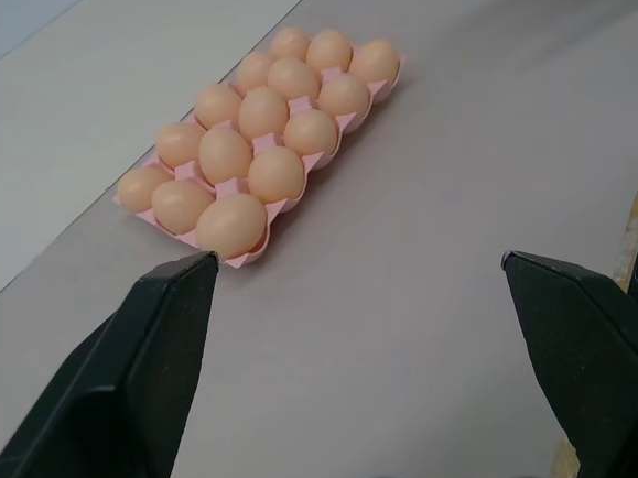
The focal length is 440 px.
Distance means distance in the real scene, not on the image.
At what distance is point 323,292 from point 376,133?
0.493ft

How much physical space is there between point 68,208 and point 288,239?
220 millimetres

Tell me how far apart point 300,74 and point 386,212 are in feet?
0.451

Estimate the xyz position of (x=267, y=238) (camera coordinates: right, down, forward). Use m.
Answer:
(-0.035, 0.000, 0.296)

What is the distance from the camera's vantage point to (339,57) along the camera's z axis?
37.2 centimetres

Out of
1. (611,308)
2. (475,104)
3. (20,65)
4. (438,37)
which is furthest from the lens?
(20,65)

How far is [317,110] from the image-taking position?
1.059 ft

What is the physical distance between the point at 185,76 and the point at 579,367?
49.0cm

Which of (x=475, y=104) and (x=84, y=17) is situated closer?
(x=475, y=104)

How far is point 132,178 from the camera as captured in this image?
324 mm

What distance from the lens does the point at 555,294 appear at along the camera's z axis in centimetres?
8.2

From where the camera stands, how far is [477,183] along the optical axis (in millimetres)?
306

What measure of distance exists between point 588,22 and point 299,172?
30.1 centimetres

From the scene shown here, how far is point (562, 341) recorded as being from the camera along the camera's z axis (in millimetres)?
80

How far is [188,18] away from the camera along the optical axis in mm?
561

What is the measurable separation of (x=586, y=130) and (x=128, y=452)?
1.153 ft

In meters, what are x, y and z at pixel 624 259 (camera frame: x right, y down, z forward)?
(0.180, 0.012, 0.252)

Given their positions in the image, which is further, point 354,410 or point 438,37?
point 438,37

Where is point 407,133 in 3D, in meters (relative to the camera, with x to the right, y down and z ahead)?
(0.071, -0.085, 0.352)

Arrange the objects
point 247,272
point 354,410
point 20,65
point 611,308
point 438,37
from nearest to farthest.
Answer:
point 611,308, point 354,410, point 247,272, point 438,37, point 20,65

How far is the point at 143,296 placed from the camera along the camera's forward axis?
0.073m

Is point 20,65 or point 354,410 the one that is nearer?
point 354,410

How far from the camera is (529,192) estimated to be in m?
0.292
